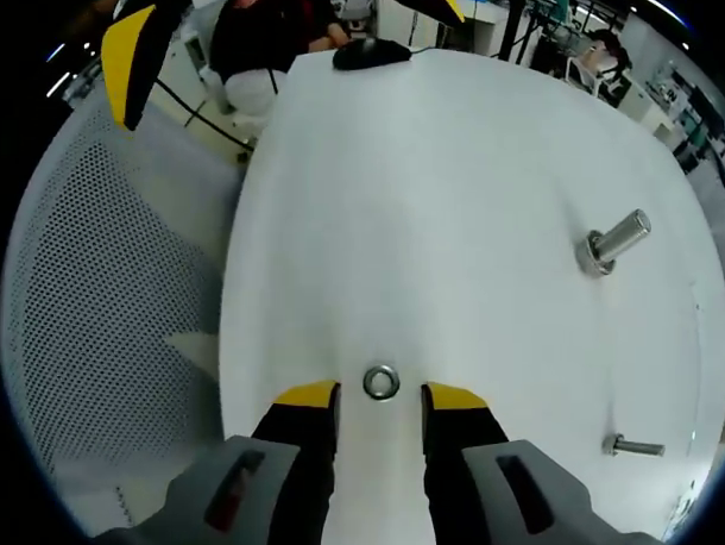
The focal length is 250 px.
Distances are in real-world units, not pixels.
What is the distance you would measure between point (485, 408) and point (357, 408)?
6.8 centimetres

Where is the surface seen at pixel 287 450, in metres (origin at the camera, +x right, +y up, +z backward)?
(-0.022, -0.050, -0.056)

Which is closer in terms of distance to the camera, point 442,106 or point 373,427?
point 373,427

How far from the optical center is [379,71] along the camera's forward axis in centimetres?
23.8

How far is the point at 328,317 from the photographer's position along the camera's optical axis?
13.7 centimetres

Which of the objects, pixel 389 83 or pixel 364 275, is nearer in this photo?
pixel 364 275

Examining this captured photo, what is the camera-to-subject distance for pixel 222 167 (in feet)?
0.58

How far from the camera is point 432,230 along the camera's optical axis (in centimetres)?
15.3

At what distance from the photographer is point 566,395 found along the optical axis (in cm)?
10.7

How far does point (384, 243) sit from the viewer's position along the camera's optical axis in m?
0.15

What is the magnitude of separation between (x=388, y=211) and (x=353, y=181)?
0.04 m

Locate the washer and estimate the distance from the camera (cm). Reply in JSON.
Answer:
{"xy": [382, 383], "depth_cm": 12.2}

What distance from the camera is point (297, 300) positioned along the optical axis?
0.463ft

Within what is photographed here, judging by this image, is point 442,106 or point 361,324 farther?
point 442,106

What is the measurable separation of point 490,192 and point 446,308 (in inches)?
3.79

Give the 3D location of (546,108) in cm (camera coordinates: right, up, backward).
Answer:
(24.1, 22.0, -21.5)

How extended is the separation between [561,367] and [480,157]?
168 mm

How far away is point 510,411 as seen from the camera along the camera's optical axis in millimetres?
110
